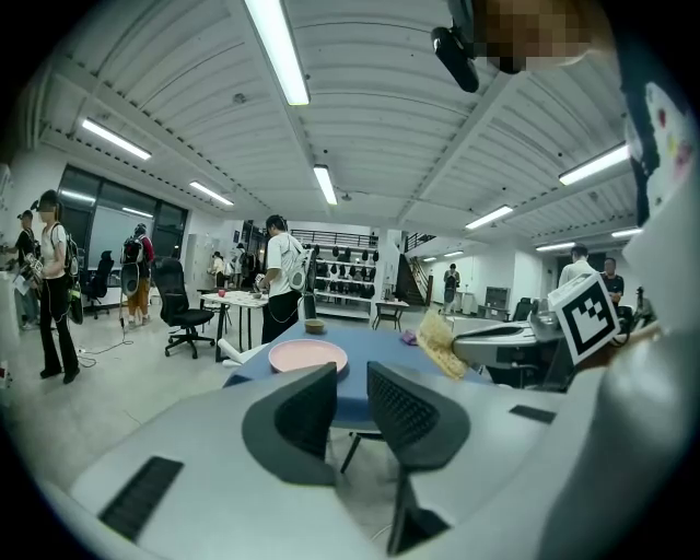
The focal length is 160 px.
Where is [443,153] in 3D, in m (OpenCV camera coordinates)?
(1.216, -1.636, 1.658)

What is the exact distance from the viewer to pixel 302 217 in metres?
4.308

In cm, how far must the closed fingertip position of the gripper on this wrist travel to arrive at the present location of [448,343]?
15.1

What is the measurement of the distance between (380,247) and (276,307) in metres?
3.215

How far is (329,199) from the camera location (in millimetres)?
2848

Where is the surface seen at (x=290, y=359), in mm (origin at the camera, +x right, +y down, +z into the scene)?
(-195, 263, 494)

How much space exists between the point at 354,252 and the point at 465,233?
3.230 metres

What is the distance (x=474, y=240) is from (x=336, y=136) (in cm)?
447.3

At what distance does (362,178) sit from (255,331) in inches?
126.41

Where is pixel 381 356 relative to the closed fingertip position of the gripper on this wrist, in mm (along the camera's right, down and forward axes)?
(119, 257, 515)

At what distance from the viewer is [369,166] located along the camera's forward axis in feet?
7.483

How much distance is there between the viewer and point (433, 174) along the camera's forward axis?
2.057 meters

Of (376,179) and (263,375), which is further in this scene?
(376,179)

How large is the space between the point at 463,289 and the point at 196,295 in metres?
7.561

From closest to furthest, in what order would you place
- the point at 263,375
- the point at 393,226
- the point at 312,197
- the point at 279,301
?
the point at 263,375 < the point at 279,301 < the point at 312,197 < the point at 393,226

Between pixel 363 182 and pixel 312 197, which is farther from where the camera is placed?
pixel 312 197

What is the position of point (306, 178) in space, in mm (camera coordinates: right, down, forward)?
(-793, -1869, 2727)

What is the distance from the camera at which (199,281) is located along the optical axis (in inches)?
138.10

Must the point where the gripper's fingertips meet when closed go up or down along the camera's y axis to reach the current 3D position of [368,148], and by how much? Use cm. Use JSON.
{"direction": "up", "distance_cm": 182.5}

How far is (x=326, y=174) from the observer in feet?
6.722

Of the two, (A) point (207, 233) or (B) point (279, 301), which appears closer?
(B) point (279, 301)

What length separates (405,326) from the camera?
3.522 meters

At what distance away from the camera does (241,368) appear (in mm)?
392

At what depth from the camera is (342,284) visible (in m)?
3.884

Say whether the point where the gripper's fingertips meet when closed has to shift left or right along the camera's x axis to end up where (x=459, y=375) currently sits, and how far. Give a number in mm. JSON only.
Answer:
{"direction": "right", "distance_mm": 130}

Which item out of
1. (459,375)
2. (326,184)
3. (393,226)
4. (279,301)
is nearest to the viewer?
(459,375)

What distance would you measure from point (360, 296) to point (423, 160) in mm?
2975
